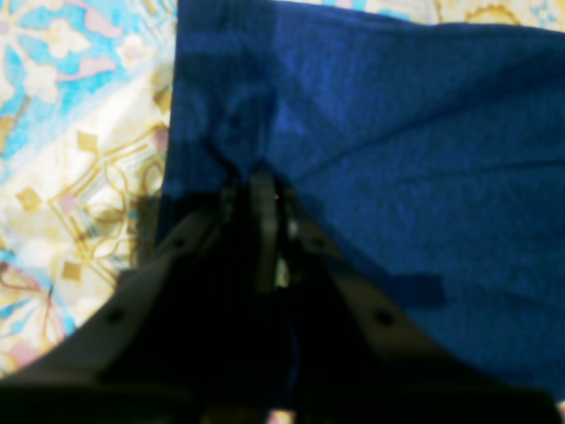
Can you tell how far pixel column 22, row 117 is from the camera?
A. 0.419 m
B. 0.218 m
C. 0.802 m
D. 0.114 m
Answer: D. 0.114 m
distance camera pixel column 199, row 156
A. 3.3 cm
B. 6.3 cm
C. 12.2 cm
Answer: C. 12.2 cm
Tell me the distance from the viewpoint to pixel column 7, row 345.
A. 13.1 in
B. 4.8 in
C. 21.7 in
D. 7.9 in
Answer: B. 4.8 in
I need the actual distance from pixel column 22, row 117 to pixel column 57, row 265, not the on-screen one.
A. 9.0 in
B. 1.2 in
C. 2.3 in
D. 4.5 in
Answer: C. 2.3 in
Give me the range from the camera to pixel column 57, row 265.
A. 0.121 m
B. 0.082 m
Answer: A. 0.121 m
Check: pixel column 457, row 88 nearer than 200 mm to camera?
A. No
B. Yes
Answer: B. Yes
